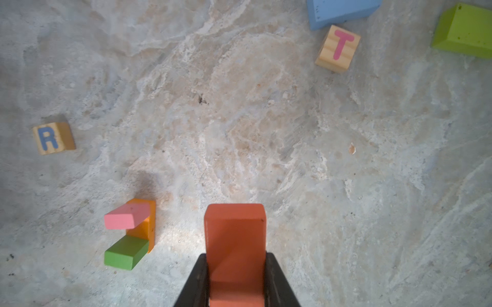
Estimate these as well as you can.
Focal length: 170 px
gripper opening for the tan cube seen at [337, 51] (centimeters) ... 3
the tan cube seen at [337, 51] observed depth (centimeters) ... 17
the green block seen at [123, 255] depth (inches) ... 7
